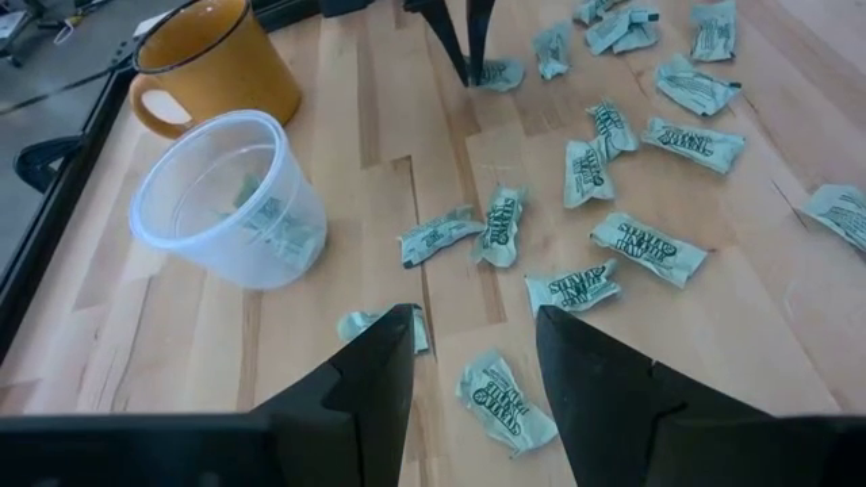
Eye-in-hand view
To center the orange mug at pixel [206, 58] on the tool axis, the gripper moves 19 cm to the left and 8 cm up.
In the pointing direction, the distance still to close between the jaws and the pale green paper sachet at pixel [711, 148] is 17 cm.
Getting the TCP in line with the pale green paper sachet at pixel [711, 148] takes 16 cm to the right and 2 cm up.
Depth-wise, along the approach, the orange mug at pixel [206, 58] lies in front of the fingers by 27 cm.
